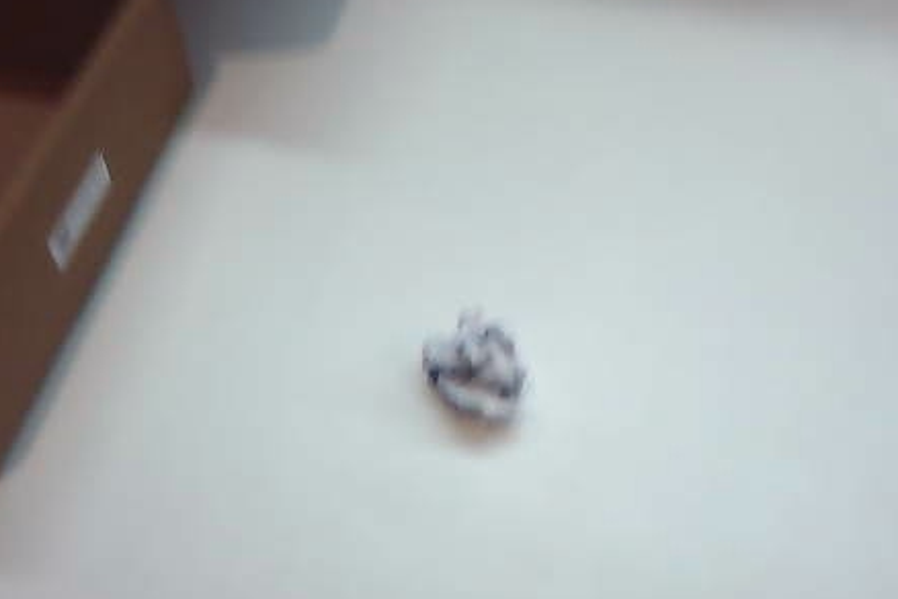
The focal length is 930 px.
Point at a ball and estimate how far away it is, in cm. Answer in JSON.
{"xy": [472, 368], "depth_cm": 30.5}
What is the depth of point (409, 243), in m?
0.36
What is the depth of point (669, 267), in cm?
35.7
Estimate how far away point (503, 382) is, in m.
0.31
